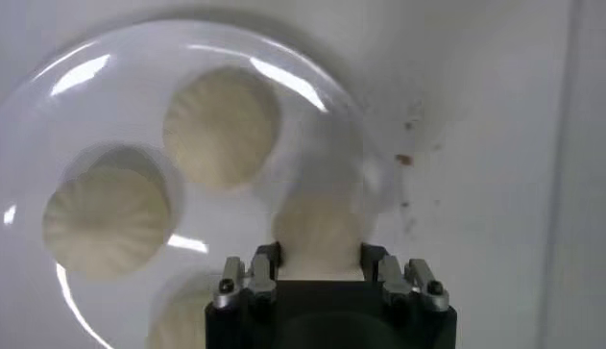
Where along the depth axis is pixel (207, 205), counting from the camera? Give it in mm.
280 millimetres

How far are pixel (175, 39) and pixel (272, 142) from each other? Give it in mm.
115 millimetres

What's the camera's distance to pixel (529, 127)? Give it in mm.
319 millimetres

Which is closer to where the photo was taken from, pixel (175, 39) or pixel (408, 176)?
pixel (175, 39)

